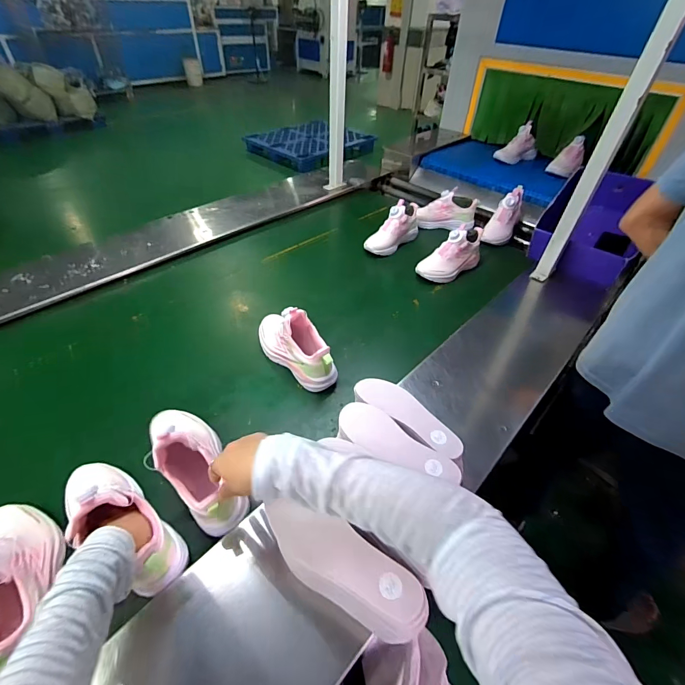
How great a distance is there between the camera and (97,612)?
0.38 m

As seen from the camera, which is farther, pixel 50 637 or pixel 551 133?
pixel 551 133

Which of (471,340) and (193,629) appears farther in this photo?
(471,340)

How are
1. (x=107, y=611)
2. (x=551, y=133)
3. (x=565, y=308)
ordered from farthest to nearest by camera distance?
(x=551, y=133)
(x=565, y=308)
(x=107, y=611)

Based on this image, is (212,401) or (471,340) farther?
(471,340)

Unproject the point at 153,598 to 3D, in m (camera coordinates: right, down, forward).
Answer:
(-0.255, 0.345, 0.490)

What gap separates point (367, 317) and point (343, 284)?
153 millimetres

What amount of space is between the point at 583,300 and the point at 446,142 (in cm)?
101.5

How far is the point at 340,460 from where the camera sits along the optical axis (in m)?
0.39

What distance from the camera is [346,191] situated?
4.932 ft

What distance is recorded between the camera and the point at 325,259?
1116mm

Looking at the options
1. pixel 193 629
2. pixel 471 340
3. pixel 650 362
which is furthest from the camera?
pixel 471 340

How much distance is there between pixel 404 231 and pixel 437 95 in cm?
139.2

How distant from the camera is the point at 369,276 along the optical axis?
1092mm

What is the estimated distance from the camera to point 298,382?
794 millimetres

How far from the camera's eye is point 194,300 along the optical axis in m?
0.98

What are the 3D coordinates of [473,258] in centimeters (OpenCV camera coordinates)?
(39.4, -25.3, 109.7)

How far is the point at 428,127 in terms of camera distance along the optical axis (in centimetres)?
209.9

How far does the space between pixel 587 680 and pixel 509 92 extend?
6.271ft

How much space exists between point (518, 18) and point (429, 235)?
931mm

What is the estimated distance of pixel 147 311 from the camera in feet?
3.06

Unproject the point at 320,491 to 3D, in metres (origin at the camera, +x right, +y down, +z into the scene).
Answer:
(-0.023, 0.157, 0.383)

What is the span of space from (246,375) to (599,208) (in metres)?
1.16
